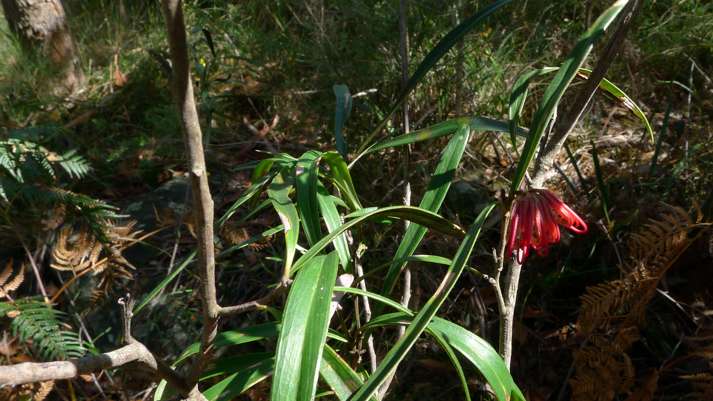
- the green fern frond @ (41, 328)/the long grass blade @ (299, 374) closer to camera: long grass blade
